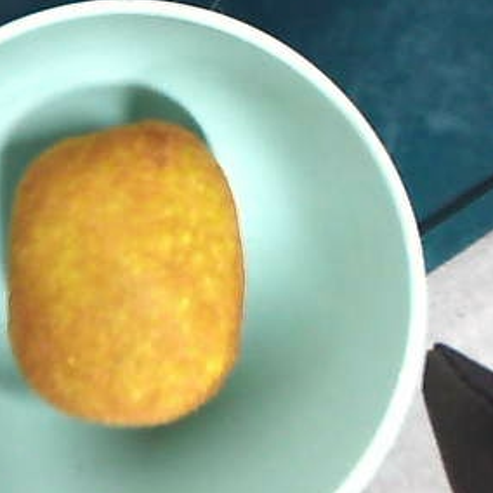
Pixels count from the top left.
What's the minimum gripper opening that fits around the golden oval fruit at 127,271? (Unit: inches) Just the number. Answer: 2.1
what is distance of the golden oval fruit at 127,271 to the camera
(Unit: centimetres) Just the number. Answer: 16.9
